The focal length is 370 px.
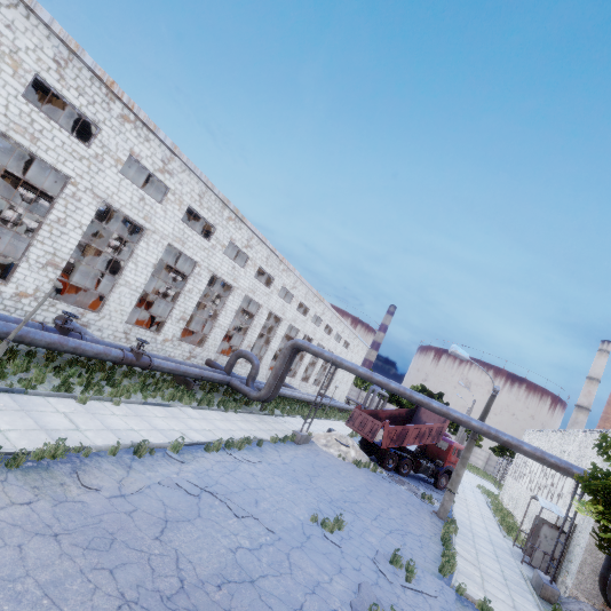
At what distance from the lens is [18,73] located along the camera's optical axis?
1263 cm

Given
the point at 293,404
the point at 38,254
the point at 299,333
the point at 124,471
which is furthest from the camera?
the point at 299,333

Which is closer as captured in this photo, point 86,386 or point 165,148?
point 86,386

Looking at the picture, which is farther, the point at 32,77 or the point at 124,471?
the point at 32,77

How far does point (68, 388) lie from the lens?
1166 centimetres

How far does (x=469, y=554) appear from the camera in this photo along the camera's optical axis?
52.6ft

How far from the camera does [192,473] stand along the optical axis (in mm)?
10561

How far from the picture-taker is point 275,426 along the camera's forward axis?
72.2 ft

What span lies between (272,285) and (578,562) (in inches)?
979

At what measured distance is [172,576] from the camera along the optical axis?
6315mm

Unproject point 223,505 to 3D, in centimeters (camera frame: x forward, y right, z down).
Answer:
(963, -219, 529)

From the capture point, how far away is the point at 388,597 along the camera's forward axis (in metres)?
9.21

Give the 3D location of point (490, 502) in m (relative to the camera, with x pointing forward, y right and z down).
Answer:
(34.38, 16.86, 18.14)

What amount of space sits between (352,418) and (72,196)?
21487 mm

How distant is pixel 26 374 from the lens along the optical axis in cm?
1154

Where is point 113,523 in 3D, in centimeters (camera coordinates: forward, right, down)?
(686, -367, 416)

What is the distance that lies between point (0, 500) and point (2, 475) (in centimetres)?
74

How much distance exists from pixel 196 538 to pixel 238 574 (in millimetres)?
1164

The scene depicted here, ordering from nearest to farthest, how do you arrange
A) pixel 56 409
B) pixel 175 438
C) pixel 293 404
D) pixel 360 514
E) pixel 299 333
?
1. pixel 56 409
2. pixel 175 438
3. pixel 360 514
4. pixel 293 404
5. pixel 299 333

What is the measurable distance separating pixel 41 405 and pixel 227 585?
7.18 metres

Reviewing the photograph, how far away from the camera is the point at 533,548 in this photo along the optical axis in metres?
19.0

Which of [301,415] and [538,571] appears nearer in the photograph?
[538,571]

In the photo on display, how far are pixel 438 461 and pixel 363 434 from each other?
7562mm
